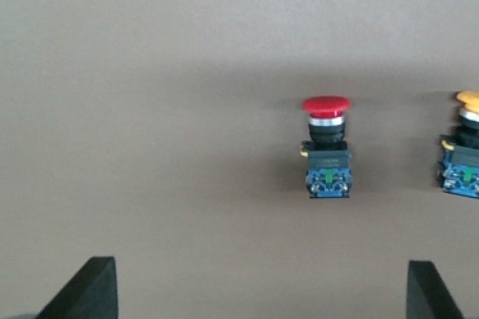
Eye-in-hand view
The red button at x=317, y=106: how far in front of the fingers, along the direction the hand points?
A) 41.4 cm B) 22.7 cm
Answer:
B)
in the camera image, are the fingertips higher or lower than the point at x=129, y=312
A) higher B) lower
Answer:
A)
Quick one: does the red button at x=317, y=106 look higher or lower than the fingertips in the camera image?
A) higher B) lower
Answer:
A)
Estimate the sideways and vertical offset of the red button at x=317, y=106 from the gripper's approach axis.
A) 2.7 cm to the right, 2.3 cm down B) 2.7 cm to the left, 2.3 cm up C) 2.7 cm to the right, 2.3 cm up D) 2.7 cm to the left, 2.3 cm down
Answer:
C)
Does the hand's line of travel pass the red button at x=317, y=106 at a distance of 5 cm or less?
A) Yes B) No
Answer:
A)
